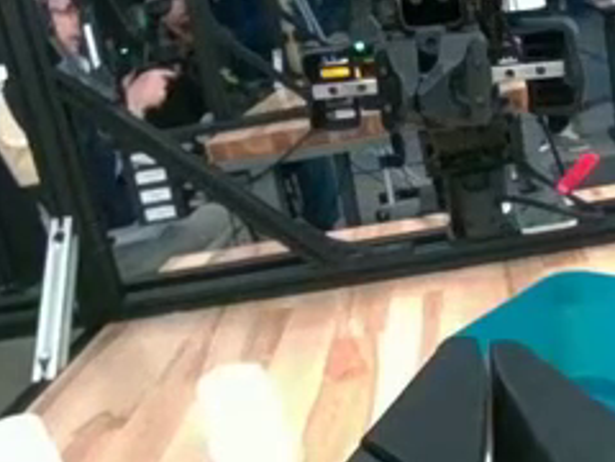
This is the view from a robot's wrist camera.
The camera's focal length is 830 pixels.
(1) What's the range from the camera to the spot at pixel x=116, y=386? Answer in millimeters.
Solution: 667 mm.
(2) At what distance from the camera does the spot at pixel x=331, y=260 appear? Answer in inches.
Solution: 30.3 in.
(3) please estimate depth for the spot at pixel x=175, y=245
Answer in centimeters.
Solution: 92.3 cm.
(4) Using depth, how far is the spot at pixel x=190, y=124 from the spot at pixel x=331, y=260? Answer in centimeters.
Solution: 131.3 cm.
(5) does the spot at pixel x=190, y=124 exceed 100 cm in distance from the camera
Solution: Yes.
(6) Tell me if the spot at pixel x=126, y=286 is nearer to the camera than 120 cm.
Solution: Yes.
